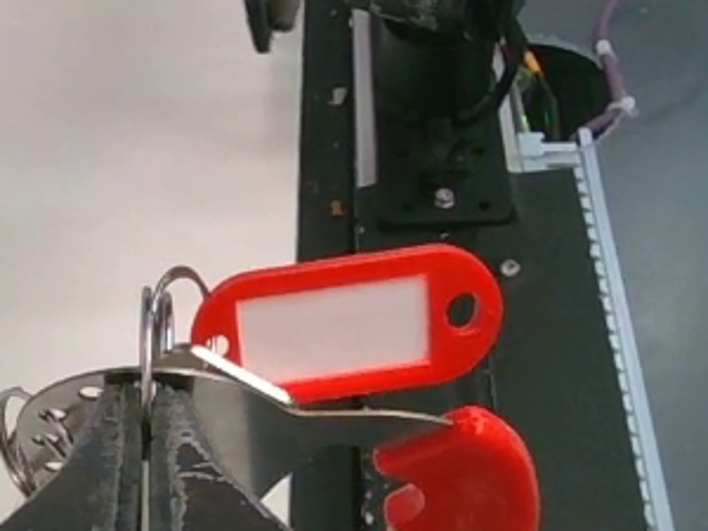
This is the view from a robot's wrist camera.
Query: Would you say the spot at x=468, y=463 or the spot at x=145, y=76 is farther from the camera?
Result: The more distant is the spot at x=145, y=76.
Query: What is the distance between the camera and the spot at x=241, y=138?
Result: About 61.7 cm from the camera.
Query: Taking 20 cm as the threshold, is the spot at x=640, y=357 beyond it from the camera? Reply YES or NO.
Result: YES
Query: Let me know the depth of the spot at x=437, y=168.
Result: It's roughly 57.8 cm from the lens.
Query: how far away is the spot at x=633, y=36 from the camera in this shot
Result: Approximately 65.6 cm.
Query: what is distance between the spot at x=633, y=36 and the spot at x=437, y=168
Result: 16.7 cm
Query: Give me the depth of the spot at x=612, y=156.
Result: 59.4 cm.
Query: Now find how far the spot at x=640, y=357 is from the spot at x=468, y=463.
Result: My estimate is 36.3 cm.
